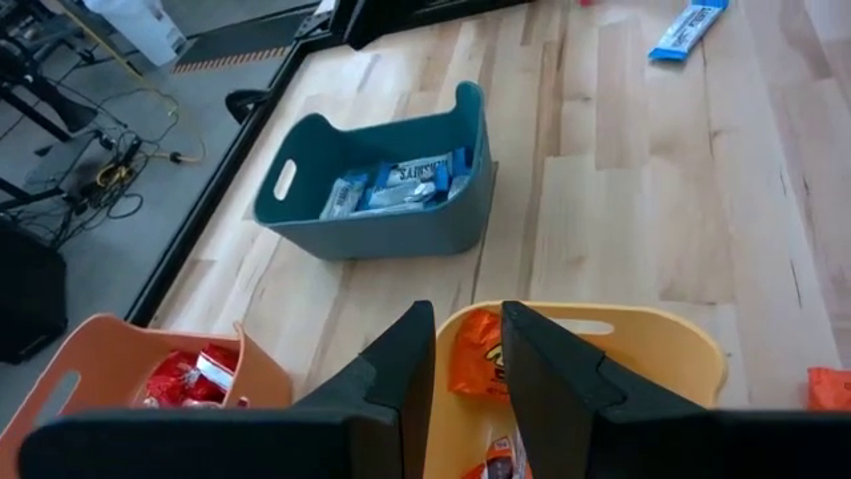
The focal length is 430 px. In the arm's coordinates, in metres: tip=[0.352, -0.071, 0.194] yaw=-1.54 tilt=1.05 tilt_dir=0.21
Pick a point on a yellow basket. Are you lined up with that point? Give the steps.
Yellow basket: at (654, 341)
Going straight down, the gripper lands at: (547, 471)
Gap right in the picture ≈ 0.069 m
Gap up in the picture ≈ 0.046 m
Picture right, in the arm's axes = (cos(yaw), sin(yaw)) = (cos(-1.54), sin(-1.54)) = (0.031, -1.000)
Picture up, in the arm's axes = (-sin(yaw), cos(yaw)) = (1.000, 0.031)
Move = gap right × picture right + gap up × picture up = 0.069 × (0.031, -1.000) + 0.046 × (1.000, 0.031) = (0.048, -0.068) m
New position = tip + move = (0.352, -0.071) + (0.048, -0.068) = (0.400, -0.139) m
Distance to move = √(0.048² + (-0.068)²) = 0.083 m
Lined up (within 0.02 m)? 0.083 ≥ 0.02, so no
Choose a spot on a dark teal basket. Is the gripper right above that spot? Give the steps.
Dark teal basket: at (442, 230)
Going straight down, the gripper lands at: (547, 471)
Gap right in the picture ≈ -0.046 m
Gap up in the picture ≈ 0.159 m
Picture right, in the arm's axes = (cos(yaw), sin(yaw)) = (cos(-1.54), sin(-1.54)) = (0.031, -1.000)
Picture up, in the arm's axes = (-sin(yaw), cos(yaw)) = (1.000, 0.031)
Move = gap right × picture right + gap up × picture up = -0.046 × (0.031, -1.000) + 0.159 × (1.000, 0.031) = (0.158, 0.051) m
New position = tip + move = (0.352, -0.071) + (0.158, 0.051) = (0.510, -0.020) m
Distance to move = √(0.158² + 0.051²) = 0.166 m
Lined up (within 0.02 m)? 0.166 ≥ 0.02, so no
